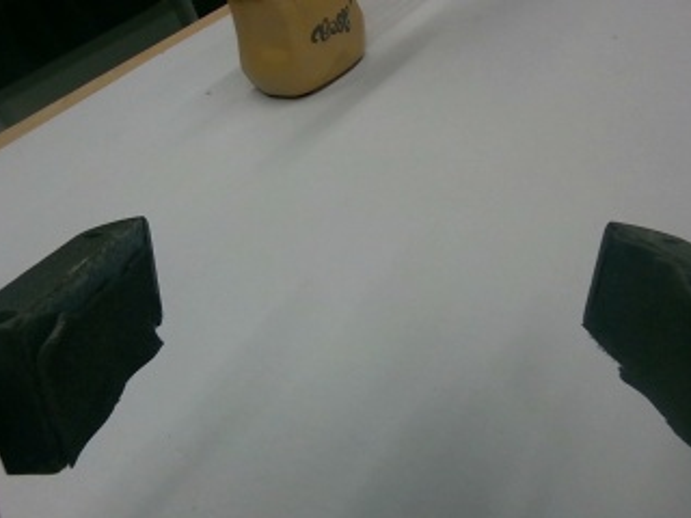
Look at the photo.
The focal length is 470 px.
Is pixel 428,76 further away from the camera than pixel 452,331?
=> yes
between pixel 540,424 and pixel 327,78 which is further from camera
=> pixel 327,78
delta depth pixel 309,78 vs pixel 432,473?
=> 15.9 centimeters
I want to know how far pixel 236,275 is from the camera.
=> 19.6 centimeters
